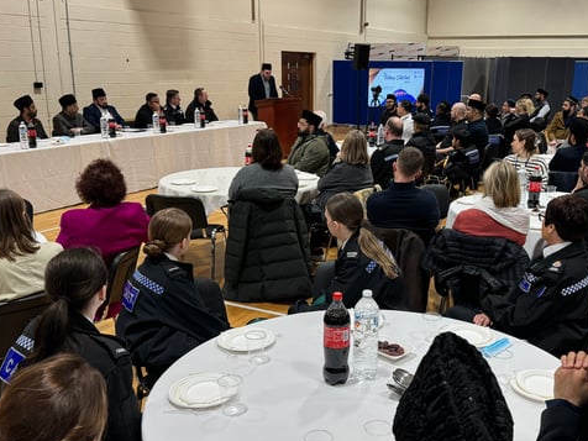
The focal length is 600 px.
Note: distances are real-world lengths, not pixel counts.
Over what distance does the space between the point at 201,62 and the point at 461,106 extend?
607cm

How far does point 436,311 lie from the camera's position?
4.77m

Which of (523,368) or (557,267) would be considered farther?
(557,267)

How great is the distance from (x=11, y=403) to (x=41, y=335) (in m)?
0.76

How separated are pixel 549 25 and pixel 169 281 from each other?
1763 cm

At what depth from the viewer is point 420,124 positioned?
309 inches

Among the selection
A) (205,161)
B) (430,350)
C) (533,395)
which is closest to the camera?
(430,350)

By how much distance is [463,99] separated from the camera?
17.6 m

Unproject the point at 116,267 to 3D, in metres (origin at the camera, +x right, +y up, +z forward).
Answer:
(-1.03, -0.28, 3.60)

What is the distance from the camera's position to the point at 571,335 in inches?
107

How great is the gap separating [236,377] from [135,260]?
1860mm

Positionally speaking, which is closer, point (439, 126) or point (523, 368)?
point (523, 368)

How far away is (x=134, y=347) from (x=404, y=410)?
1.93 meters

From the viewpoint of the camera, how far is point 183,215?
9.43ft

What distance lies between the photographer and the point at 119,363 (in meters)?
2.01

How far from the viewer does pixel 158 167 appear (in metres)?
9.21

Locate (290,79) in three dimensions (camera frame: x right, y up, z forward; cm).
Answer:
(-6, 363, 1576)

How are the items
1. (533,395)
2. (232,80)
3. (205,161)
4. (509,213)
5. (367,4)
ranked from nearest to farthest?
1. (533,395)
2. (509,213)
3. (205,161)
4. (232,80)
5. (367,4)

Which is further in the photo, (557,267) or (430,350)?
(557,267)

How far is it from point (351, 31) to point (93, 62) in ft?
27.7

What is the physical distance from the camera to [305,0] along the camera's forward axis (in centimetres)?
1533

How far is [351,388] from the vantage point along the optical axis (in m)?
2.05

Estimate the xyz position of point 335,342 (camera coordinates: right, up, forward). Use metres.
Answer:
(0.14, -0.42, 2.06)
